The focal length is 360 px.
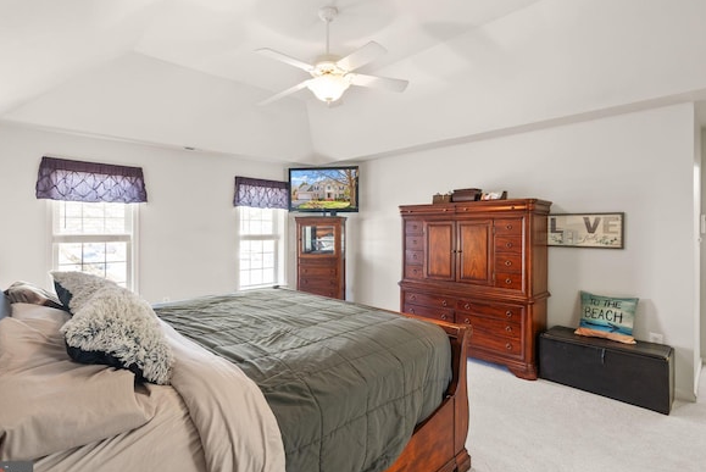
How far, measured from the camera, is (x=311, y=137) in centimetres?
515

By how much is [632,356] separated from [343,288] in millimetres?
3248

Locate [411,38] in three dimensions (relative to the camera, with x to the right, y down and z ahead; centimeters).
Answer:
(49, -169, 309)

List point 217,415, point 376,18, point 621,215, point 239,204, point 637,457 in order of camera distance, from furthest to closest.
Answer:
1. point 239,204
2. point 621,215
3. point 376,18
4. point 637,457
5. point 217,415

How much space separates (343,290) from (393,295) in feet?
2.32

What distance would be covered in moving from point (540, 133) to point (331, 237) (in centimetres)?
286

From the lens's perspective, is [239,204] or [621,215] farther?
[239,204]

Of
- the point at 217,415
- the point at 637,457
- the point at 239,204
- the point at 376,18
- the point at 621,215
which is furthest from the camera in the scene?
the point at 239,204

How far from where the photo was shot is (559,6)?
2.63 m

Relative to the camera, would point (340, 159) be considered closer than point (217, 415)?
No

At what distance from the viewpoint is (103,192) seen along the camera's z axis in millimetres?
3764

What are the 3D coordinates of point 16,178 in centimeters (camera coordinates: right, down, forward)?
(-320, -54, 331)

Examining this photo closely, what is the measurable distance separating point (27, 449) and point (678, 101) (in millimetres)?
4265

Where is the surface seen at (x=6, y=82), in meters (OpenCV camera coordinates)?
(-2.39, -1.06, 2.39)

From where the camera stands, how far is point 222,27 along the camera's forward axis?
2875 mm

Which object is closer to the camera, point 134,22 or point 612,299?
point 134,22

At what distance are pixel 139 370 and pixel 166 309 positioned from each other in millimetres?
1455

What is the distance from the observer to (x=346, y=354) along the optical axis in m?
1.64

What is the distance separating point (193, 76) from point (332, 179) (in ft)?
7.31

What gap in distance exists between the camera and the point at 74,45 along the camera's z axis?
231 centimetres

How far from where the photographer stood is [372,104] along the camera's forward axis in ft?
13.9

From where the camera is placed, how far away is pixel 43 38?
200cm

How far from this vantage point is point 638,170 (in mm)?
3241
